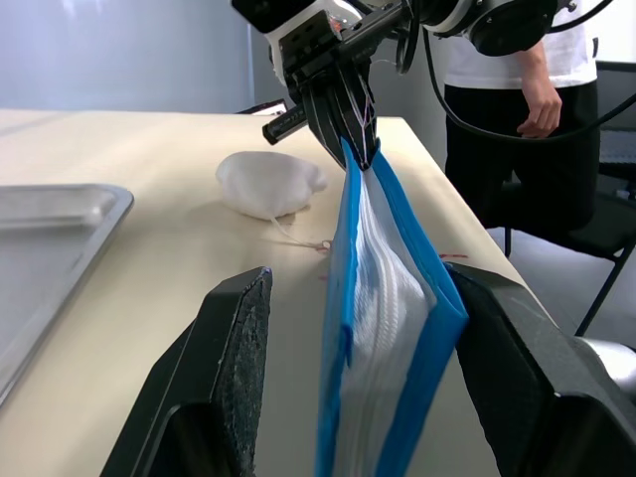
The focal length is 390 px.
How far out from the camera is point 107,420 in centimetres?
15.4

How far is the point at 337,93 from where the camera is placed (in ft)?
0.724

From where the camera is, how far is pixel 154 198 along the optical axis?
35.7 cm

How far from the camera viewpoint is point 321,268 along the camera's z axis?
0.254m

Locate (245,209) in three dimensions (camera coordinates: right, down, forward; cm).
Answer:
(-5.8, -2.3, 30.7)

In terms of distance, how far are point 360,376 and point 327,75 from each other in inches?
7.55

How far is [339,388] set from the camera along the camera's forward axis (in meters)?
0.083

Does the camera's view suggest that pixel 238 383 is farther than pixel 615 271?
No

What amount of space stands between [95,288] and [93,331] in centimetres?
4.3

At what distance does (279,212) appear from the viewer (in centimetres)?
30.9

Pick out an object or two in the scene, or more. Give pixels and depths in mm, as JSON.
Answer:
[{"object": "person", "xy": [518, 88], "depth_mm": 902}]

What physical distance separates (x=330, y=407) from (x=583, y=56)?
1.117 m

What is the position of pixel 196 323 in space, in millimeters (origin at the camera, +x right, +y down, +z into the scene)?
(-22, 15, 71)

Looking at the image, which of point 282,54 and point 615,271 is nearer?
point 282,54

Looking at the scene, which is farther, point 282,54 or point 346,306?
point 282,54

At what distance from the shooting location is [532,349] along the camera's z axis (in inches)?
2.40

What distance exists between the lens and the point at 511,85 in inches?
35.58

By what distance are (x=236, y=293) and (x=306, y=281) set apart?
0.534ft
